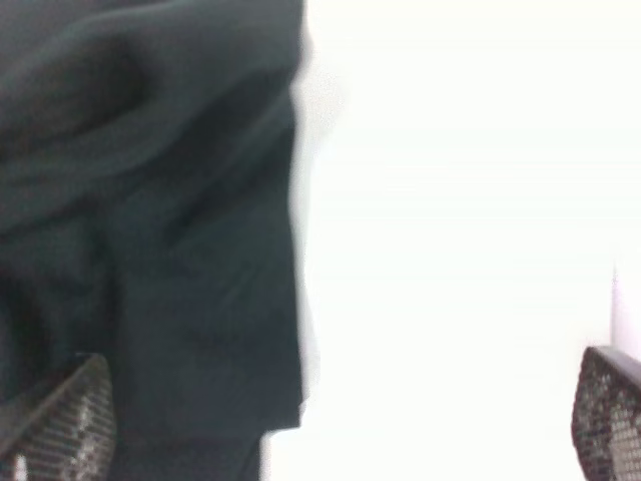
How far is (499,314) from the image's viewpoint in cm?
33.7

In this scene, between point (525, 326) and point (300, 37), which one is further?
point (525, 326)

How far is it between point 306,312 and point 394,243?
0.187ft

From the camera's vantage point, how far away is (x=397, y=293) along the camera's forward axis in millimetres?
314

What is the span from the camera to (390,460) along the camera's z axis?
320mm

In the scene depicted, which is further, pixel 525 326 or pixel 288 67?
pixel 525 326

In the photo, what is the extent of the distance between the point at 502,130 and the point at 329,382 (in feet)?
0.527

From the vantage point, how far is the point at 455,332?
328 millimetres

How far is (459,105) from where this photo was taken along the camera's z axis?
1.042 feet

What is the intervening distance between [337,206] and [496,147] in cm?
9.6

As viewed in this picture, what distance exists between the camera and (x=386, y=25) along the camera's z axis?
0.985ft

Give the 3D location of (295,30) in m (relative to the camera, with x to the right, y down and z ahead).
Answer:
(-0.012, -0.095, 0.277)

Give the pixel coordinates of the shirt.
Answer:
(151, 200)

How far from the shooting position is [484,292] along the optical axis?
1.090ft

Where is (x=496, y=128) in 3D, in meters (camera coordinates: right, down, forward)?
(0.092, -0.060, 0.326)

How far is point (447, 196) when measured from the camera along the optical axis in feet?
1.048

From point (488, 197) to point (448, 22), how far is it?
93 millimetres
